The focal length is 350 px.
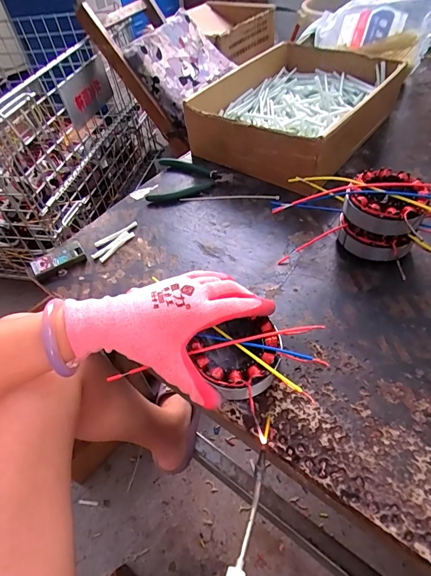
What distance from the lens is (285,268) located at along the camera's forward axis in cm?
43.1

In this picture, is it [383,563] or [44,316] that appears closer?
[44,316]

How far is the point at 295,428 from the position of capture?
312mm

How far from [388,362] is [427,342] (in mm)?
49

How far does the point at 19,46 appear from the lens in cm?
144.3

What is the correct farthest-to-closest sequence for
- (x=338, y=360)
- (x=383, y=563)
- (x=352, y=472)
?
(x=383, y=563) > (x=338, y=360) > (x=352, y=472)

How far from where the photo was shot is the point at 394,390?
0.326 m

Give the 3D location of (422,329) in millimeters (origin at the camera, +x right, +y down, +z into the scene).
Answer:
(214, 43, 364)

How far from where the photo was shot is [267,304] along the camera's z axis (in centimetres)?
33.2

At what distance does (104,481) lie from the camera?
32.16 inches

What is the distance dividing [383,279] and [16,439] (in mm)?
413

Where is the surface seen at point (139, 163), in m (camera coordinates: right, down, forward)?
(-0.303, -0.495, 1.390)

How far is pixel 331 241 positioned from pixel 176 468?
49.7cm

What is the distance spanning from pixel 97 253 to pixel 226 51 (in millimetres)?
1255

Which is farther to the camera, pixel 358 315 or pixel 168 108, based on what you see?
pixel 168 108

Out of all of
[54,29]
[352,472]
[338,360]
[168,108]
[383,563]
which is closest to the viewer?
[352,472]

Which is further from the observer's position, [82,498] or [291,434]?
[82,498]

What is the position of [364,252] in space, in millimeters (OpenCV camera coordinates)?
(176, -42, 416)

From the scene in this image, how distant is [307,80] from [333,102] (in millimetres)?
110

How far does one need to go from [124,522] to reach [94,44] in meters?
1.280

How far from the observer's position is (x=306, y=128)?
21.39 inches

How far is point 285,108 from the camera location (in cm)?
59.7

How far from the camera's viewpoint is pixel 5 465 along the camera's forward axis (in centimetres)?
31.0
